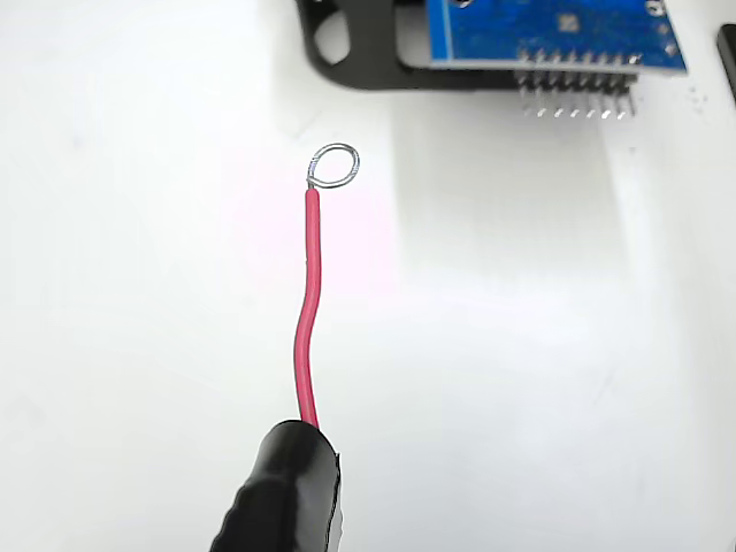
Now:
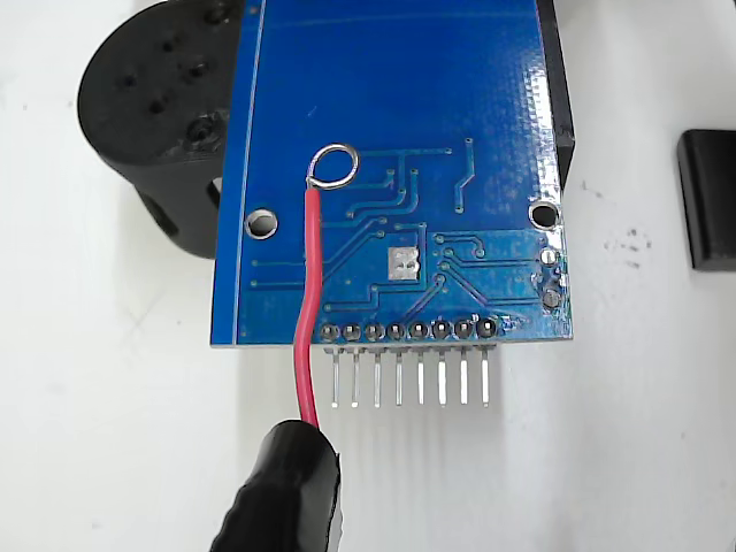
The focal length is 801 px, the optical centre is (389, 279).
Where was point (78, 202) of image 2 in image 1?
[232, 57]
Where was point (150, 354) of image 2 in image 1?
[309, 161]
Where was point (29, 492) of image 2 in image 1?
[177, 284]
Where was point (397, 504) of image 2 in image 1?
[538, 266]
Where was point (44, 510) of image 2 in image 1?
[193, 297]
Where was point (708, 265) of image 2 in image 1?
out of view
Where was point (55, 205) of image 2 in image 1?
[209, 59]
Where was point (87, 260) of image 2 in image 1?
[244, 96]
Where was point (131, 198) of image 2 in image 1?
[284, 53]
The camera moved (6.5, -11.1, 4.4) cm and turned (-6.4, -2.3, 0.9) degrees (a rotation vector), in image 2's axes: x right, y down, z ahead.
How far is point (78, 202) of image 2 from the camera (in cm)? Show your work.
Match in image 1: (232, 57)
Lens distortion: too large to triangulate
Estimated depth ≈ 30.0 cm
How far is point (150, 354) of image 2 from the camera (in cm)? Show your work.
Match in image 1: (309, 161)
Lens distortion: too large to triangulate
Estimated depth ≈ 27.4 cm
